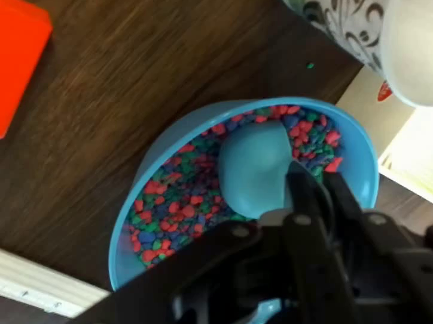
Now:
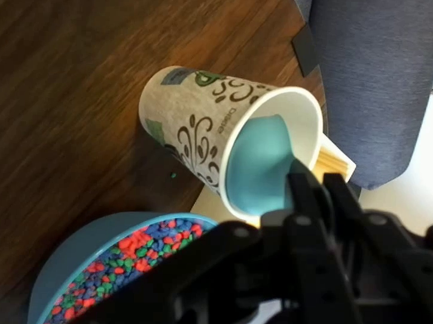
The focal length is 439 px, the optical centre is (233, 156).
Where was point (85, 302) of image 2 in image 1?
[193, 199]
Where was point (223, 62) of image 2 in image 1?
out of view
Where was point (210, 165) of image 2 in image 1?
[370, 10]
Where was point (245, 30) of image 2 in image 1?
out of view
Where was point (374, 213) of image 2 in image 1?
on the gripper
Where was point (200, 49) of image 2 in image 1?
out of view
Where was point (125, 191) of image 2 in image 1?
[249, 76]
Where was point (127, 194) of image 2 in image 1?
[252, 81]
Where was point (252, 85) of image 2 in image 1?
out of view
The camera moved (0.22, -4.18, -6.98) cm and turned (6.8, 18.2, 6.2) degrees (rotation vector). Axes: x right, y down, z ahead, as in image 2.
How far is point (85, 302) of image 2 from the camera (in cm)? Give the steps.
Same point in image 1: (193, 199)
Lens distortion: small
With the camera's turn undone = (193, 199) rotated by (-6.8, -18.2, -6.2) degrees = (49, 271)
Disparity in x = 49 − 85 = -36 px
Pixels from centre = 49 − 233 = -184 px
Depth = (focal length × move right − pixels from centre × move ahead) / disparity = (439 × 0.22 − (-184) × (-6.98)) / (-36) = (96.58 − 1284.32) / (-36) = -1187.74 / (-36) = 33.0 cm
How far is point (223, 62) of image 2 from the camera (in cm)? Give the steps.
Same point in image 1: out of view, so can't triangulate
Estimated depth ≈ 36.7 cm
